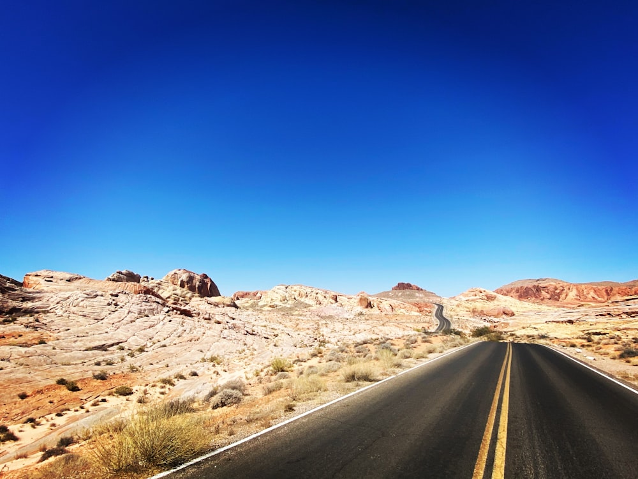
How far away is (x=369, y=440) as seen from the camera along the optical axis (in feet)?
19.1

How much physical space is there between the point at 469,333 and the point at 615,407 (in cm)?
5927

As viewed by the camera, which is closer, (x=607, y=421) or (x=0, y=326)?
(x=607, y=421)

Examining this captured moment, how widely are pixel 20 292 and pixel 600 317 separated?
91492 millimetres

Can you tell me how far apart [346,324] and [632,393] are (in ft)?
180

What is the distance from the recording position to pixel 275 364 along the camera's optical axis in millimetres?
19016

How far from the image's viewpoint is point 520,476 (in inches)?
176

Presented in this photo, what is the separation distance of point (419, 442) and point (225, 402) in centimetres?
876

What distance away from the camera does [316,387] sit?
435 inches

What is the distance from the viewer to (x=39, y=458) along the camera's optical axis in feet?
27.9

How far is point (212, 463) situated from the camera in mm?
4898

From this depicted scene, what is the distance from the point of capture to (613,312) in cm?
5897

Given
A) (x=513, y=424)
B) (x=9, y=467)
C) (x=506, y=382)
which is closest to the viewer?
(x=513, y=424)

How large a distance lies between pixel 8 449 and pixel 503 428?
16.3 metres

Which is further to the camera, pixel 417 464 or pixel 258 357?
pixel 258 357

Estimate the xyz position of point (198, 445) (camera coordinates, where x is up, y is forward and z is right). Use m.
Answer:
(-3.86, 5.50, -2.26)

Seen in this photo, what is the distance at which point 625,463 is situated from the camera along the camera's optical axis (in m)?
4.97

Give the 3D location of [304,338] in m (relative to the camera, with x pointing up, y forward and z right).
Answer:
(-14.51, 43.16, -2.21)

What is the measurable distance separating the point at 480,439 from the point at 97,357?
94.4ft

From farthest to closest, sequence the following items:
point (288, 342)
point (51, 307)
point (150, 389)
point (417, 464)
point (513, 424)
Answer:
point (288, 342) → point (51, 307) → point (150, 389) → point (513, 424) → point (417, 464)

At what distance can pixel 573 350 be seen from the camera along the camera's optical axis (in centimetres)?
2603

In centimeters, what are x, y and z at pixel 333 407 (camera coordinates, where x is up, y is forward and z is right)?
(-476, 830, 41)
